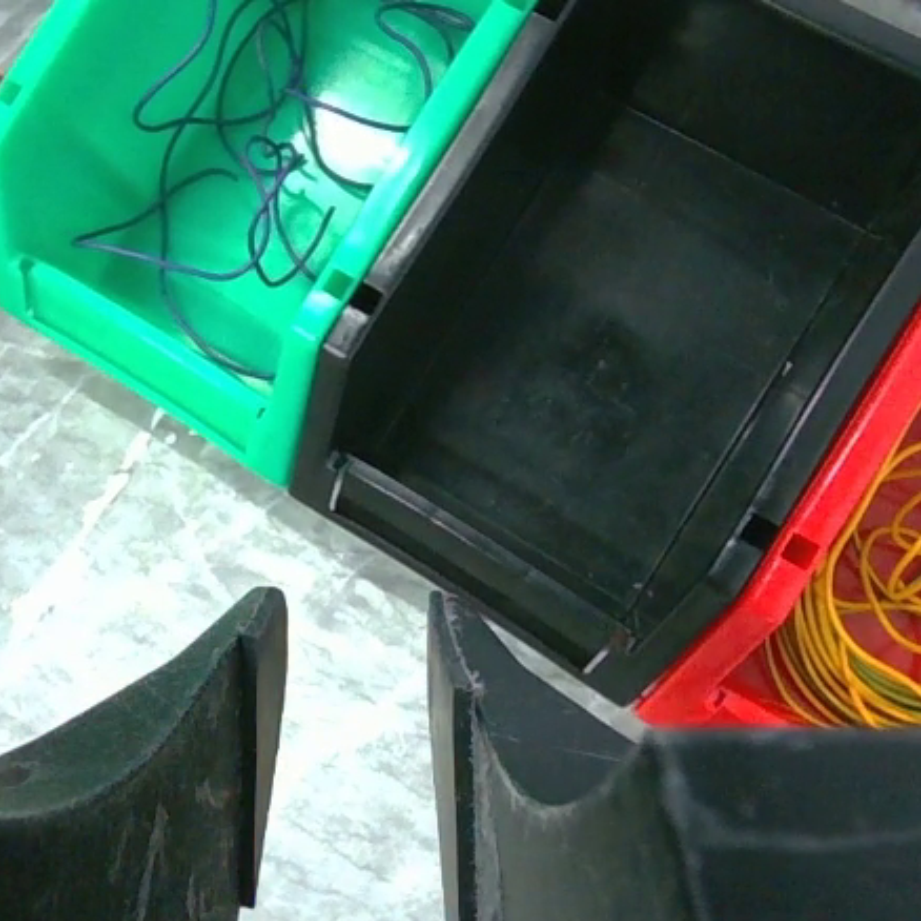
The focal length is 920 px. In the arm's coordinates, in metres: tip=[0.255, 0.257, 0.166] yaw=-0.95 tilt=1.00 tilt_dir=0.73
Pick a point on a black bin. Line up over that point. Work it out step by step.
Black bin: at (638, 299)
Spot straight below the gripper: (451, 612)
Error right in the picture ≈ 0.062 m
Error up in the picture ≈ 0.102 m
Picture right, in the arm's axes = (cos(yaw), sin(yaw)) = (cos(-0.95), sin(-0.95)) = (0.582, -0.813)
Picture up, in the arm's axes = (-sin(yaw), cos(yaw)) = (0.813, 0.582)
Move = error right · picture right + error up · picture up = 0.062 · (0.582, -0.813) + 0.102 · (0.813, 0.582) = (0.119, 0.009) m
Goal = tip + move = (0.255, 0.257) + (0.119, 0.009) = (0.374, 0.266) m
Length of the move = √(0.119² + 0.009²) = 0.119 m
Lined up before the move (within 0.02 m)? 0.119 ≥ 0.02, so no
